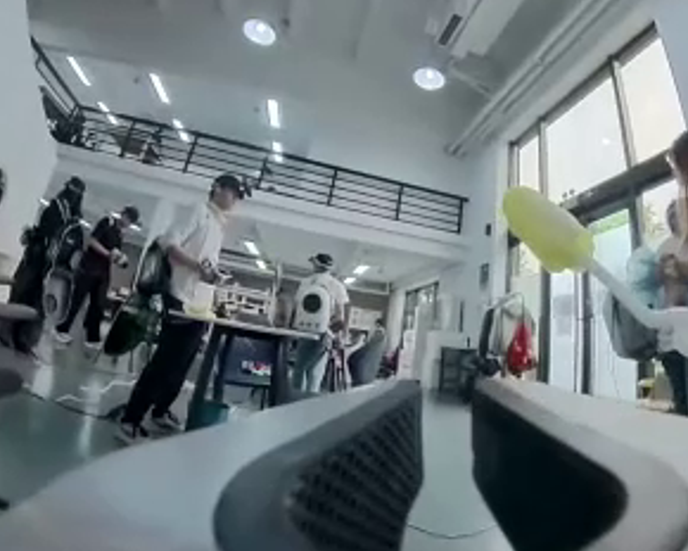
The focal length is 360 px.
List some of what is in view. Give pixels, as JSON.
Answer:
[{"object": "brush", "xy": [551, 233]}]

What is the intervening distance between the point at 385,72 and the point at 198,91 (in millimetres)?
3661

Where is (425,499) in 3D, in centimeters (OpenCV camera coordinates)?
(35.5, 114.7, 169.3)

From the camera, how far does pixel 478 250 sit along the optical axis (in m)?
5.610

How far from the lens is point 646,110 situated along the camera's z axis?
101.20 inches

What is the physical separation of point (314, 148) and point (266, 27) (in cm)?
223.0

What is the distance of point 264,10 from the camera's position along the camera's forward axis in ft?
17.979

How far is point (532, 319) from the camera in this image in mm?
4252

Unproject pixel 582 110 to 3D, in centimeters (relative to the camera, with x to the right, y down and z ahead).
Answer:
(305.7, -210.0, 361.4)

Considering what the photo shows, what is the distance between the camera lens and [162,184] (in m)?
5.626

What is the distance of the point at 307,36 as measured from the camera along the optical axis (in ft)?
18.930

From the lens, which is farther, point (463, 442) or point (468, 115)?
point (468, 115)

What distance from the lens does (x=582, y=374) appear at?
334.9cm

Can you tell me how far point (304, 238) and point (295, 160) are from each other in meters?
1.379

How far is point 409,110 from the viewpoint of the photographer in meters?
6.201

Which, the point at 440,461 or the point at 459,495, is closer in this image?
the point at 459,495

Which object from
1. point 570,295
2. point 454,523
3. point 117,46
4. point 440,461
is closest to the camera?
point 454,523

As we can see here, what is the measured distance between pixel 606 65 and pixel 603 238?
2255 mm
